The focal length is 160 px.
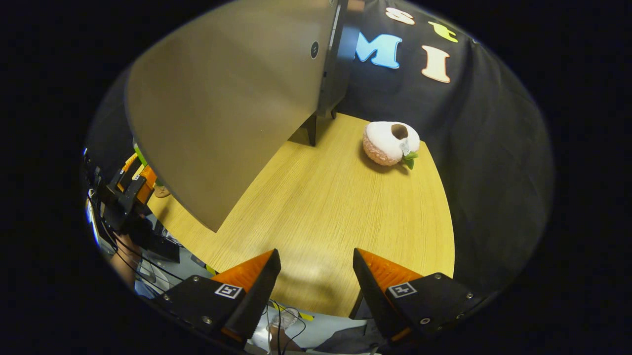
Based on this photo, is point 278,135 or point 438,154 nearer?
point 278,135

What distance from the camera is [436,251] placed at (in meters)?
0.229

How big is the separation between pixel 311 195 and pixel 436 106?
75.9 cm

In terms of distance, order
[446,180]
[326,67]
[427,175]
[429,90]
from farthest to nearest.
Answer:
[446,180]
[429,90]
[427,175]
[326,67]

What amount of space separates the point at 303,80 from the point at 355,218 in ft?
0.945

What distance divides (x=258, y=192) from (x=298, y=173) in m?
0.102

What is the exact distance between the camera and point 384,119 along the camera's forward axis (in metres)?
0.657

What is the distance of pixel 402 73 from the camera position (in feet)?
1.584

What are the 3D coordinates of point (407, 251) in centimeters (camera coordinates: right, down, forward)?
(17.1, 15.1, 23.4)

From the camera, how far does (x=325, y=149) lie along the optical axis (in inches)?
16.57

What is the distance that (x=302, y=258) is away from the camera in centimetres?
22.0

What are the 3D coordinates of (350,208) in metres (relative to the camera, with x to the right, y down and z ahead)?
(0.066, 0.060, 0.296)

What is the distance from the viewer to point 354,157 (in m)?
0.410

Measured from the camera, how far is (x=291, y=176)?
13.34 inches

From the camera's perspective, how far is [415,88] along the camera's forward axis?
50.2 cm

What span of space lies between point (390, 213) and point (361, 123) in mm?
432

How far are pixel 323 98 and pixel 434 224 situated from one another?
16.30 inches

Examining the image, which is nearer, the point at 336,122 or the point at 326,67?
the point at 326,67

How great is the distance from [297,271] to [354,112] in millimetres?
753

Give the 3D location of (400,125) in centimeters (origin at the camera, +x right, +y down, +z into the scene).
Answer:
(22.2, -16.7, 35.0)

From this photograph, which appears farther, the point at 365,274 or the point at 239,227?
the point at 239,227

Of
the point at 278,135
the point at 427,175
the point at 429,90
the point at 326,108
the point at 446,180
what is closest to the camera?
the point at 278,135

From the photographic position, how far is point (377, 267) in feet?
0.328
